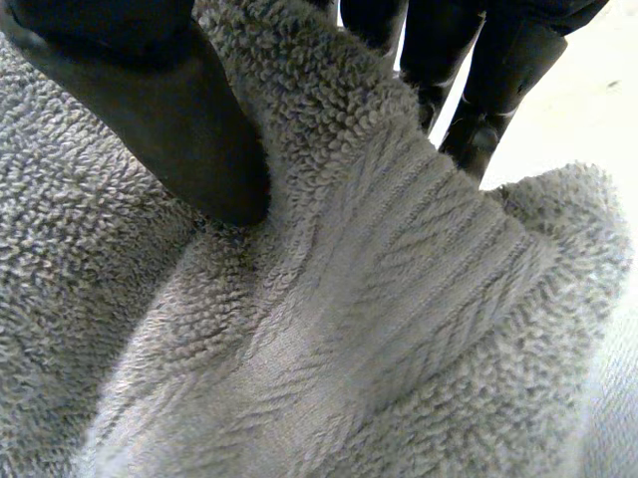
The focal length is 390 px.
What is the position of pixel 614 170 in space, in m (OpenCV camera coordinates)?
(0.414, -0.090, 0.538)

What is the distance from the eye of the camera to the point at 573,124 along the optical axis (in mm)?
581

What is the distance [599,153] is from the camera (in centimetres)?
55.3

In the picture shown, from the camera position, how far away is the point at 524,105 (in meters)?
0.647

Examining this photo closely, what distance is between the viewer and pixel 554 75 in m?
0.600

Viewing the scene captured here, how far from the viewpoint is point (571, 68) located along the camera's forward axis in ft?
1.893

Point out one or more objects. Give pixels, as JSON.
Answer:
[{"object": "towel", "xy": [379, 280]}]

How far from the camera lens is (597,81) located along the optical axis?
54.7 cm

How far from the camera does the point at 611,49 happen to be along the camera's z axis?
529 mm

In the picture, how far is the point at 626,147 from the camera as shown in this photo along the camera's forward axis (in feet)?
1.719
